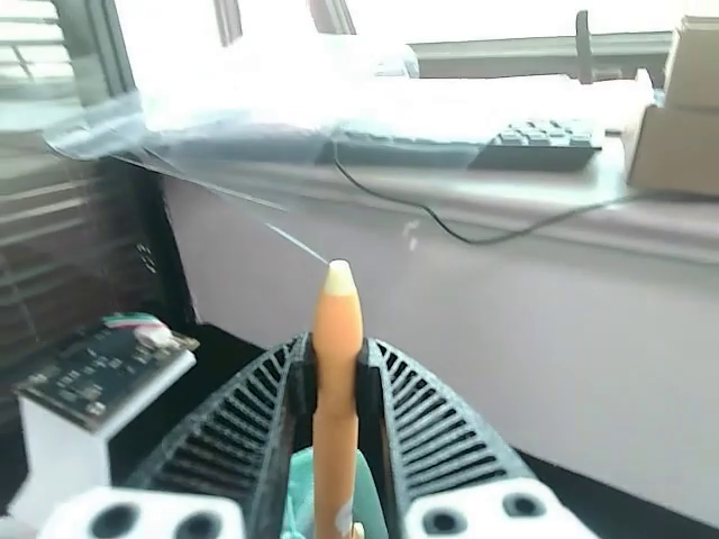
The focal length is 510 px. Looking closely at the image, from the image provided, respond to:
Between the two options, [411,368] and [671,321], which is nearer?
[411,368]

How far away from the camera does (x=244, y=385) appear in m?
0.11

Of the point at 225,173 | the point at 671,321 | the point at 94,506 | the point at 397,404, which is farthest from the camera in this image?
the point at 225,173

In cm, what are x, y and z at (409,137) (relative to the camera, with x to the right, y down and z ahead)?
(4.4, -10.4, 42.5)

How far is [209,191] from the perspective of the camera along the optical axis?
0.63 meters

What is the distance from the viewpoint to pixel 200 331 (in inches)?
29.52

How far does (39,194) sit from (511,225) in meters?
0.49

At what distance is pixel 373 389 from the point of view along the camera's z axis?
12.2cm

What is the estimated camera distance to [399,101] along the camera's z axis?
1.763ft

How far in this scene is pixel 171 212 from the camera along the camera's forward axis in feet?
2.29

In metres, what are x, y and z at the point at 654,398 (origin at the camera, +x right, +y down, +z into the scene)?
(0.226, 0.103, 0.388)

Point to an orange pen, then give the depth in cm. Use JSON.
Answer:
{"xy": [336, 371], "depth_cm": 13.2}

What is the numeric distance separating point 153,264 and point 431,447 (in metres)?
0.65

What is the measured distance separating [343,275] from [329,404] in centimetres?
3.6

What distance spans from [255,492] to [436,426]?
3.6 cm

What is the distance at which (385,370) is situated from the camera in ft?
0.39

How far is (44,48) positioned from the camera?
0.52 metres

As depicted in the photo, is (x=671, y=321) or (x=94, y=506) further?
(x=671, y=321)
